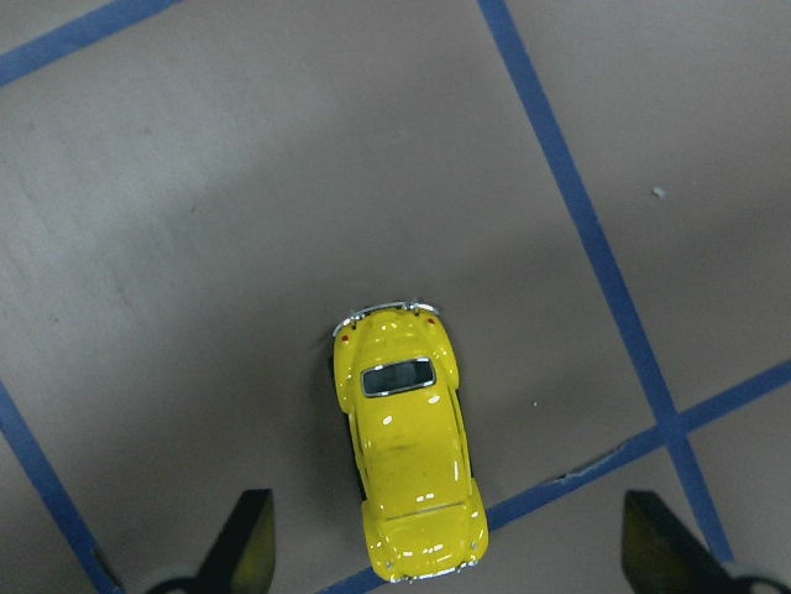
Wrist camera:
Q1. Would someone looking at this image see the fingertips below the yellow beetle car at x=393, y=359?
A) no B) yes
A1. B

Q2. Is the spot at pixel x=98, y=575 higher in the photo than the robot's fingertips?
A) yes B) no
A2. B

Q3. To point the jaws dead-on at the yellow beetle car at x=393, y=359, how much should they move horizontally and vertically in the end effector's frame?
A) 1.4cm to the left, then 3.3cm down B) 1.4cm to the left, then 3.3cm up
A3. B

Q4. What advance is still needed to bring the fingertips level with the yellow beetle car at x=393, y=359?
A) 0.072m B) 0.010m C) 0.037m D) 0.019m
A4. C

